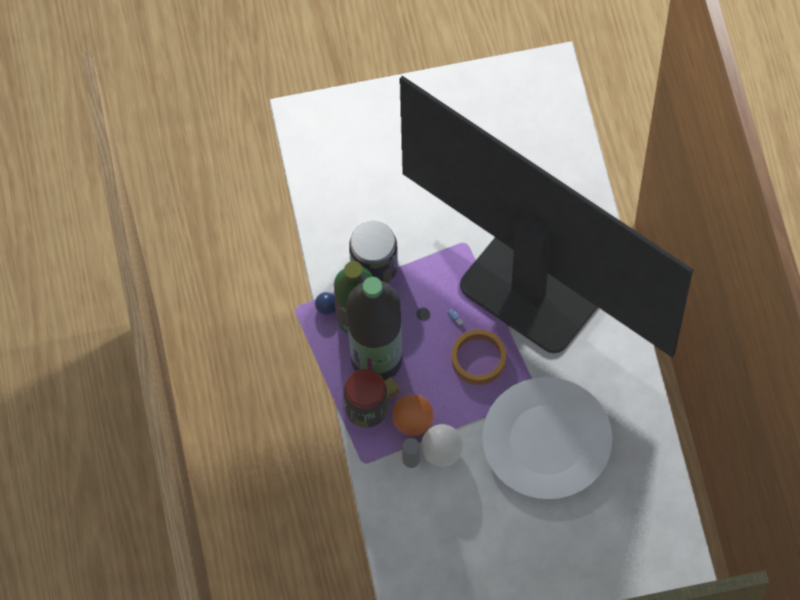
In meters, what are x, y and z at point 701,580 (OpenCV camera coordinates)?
(0.497, 0.462, 4.359)

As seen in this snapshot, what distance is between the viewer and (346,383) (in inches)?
173.02

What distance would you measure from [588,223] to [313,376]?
1.385m

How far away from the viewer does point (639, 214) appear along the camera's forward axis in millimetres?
5500

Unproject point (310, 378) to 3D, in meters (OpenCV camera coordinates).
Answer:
(-0.185, 0.162, 5.457)

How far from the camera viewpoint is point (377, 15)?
228.08 inches

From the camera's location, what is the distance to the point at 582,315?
14.882 feet

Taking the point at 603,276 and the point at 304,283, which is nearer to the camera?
the point at 603,276

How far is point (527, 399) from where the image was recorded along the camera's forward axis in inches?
176.25

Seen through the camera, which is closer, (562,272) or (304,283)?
(562,272)

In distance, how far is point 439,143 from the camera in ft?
14.196

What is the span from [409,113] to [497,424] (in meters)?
0.555

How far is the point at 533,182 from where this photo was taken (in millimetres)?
4202

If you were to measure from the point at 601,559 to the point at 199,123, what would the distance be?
172.6 centimetres

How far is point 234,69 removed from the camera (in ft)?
18.849

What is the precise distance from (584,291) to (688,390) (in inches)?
38.04
